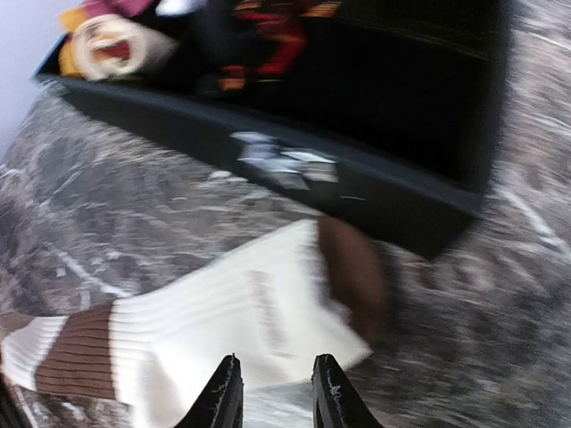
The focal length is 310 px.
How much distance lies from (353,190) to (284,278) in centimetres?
6.8

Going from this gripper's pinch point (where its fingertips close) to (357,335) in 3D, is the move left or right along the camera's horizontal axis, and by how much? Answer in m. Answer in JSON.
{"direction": "right", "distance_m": 0.037}

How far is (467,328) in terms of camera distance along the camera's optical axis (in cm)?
12.0

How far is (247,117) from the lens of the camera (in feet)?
0.324

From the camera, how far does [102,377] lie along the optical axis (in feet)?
0.538

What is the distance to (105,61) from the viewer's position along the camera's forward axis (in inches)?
6.15

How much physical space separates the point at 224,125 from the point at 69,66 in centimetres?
21.4

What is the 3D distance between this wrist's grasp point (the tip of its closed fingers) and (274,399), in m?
0.062

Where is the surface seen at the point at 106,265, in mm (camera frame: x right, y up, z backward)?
(-125, -37, -199)

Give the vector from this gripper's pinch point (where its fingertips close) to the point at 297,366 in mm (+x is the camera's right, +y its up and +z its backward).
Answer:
(9, -21, -41)

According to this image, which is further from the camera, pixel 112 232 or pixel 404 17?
pixel 112 232

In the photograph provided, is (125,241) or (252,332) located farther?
(125,241)

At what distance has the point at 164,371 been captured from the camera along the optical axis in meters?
0.155

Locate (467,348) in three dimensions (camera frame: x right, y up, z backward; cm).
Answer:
(9.1, -6.4, -11.7)

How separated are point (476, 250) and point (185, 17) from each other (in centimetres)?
22.7

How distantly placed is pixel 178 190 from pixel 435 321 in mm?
171

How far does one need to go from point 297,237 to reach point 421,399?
103 mm

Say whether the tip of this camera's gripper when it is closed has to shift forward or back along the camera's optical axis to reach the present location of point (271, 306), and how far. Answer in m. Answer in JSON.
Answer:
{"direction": "forward", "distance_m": 0.054}

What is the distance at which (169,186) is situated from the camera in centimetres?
20.0

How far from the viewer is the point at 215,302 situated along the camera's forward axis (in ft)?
0.522

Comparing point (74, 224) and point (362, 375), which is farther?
point (74, 224)

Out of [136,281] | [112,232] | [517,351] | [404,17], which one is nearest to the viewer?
[517,351]

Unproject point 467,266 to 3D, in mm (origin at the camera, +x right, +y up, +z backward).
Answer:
(94, -25, -129)

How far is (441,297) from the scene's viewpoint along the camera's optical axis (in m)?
0.129

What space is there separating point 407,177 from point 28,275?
0.333 m

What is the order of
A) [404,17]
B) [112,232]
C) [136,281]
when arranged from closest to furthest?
[404,17] → [136,281] → [112,232]

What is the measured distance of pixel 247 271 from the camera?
159 millimetres
